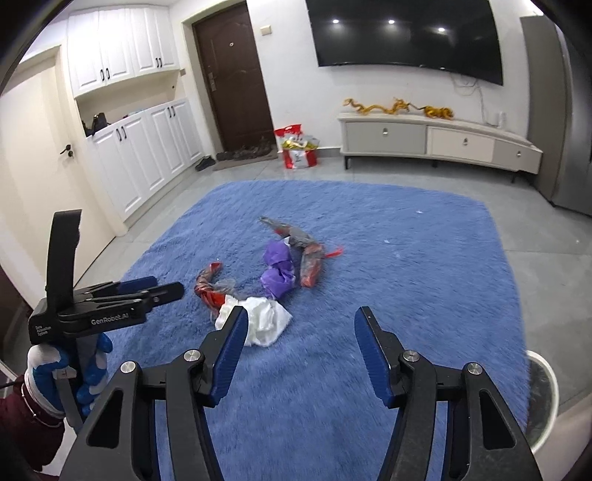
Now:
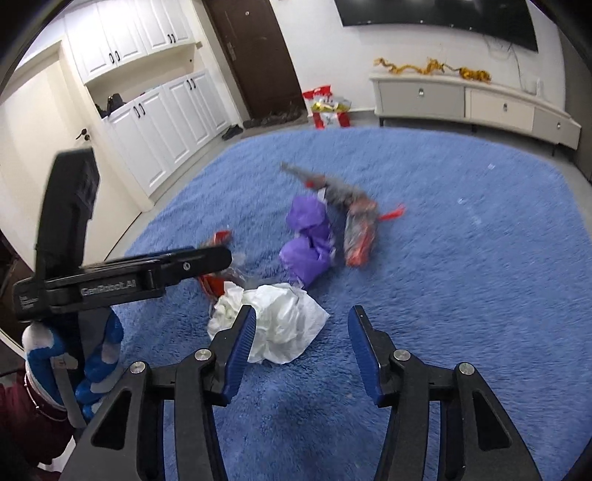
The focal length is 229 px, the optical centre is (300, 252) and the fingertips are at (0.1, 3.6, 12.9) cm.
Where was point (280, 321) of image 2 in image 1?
[261, 317]
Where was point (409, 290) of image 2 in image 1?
[341, 301]
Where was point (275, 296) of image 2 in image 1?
[258, 303]
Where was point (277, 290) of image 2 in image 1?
[259, 299]
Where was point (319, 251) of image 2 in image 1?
[284, 277]
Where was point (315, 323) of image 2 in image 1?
[283, 321]
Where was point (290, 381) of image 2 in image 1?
[268, 358]
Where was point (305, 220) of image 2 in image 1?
[276, 258]
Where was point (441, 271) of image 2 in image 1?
[365, 289]
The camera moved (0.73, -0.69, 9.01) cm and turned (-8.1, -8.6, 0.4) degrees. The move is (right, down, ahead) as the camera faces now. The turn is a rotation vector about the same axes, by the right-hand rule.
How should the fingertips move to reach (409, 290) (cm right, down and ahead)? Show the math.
In image 1: (341, 301)
Lens distortion: too large to triangulate
Depth by eye: about 13.4 cm
Right of the camera: about 6.9 cm
Down from the camera: about 2.4 cm
From the fingertips = (right, down, depth) - fingertips = (6.9, 2.4, 13.4) - (0.1, 3.6, 12.9) = (6.8, -1.2, 0.5) cm
Would the fingertips close on that exact spot? no
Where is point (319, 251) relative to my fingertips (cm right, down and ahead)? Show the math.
In image 1: (284, 277)
Lens distortion: small
With the camera's turn undone = (284, 277) rotated by (8.1, 8.6, -0.4) degrees = (319, 244)
Disparity in y = 244 - 251 = -7 px, too small to triangulate
Depth by eye: about 15.6 cm
Right of the camera = (x - centre x) * depth / focal length = (319 - 300) * 15.6 / 229 = 1.3 cm
Down from the camera = (y - centre y) * depth / focal length = (251 - 252) * 15.6 / 229 = -0.1 cm
From the fingertips = (right, down, depth) - fingertips = (1.3, -0.1, 15.6) - (0.1, 3.6, 12.9) = (1.2, -3.7, 2.7) cm
Would the fingertips close on that exact spot? no
